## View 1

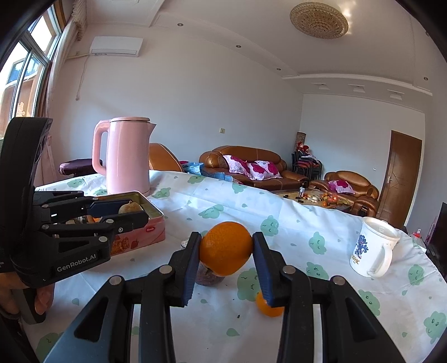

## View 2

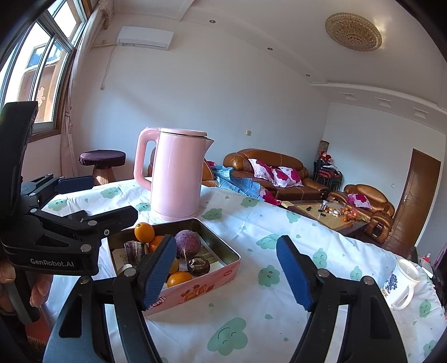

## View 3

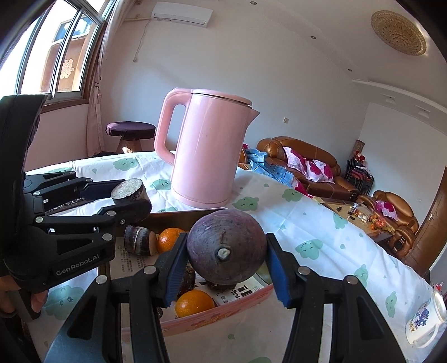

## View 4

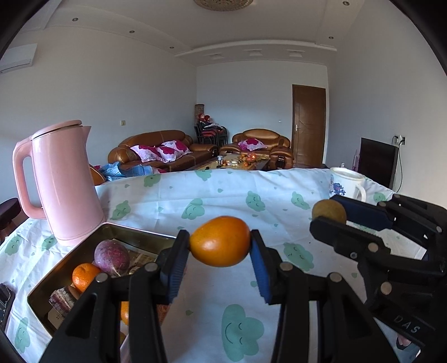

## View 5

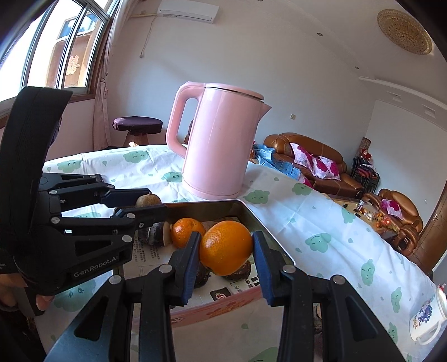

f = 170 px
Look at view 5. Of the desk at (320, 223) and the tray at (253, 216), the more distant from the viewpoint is the desk.
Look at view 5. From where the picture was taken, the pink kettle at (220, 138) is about 30.0 cm away.
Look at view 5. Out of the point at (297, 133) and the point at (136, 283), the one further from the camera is the point at (297, 133).
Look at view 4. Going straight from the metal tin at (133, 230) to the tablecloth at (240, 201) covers 25.0 cm.
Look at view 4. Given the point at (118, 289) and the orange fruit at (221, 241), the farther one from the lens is the orange fruit at (221, 241).
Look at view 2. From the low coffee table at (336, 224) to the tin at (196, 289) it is 168.4 cm.
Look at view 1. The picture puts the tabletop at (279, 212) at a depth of 40.2 cm.
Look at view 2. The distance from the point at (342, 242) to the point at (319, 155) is 424.4 cm.
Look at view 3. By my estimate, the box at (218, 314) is 13.5 cm from the camera.
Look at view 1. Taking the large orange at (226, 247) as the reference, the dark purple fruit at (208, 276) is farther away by 8.5 cm.
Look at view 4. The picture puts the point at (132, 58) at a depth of 209.1 cm.
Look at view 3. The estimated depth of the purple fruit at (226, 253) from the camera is 8.5 cm.
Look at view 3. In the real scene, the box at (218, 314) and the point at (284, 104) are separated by 298.2 cm, point to point.
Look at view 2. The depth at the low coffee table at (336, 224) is 143.4 cm.
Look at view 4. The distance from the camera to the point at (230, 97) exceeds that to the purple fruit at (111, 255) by 381.4 cm.
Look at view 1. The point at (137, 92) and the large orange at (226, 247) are 269.0 cm apart.
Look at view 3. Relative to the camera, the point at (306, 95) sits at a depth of 246.7 cm.
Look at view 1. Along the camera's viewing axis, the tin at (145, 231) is 25.3 cm out.
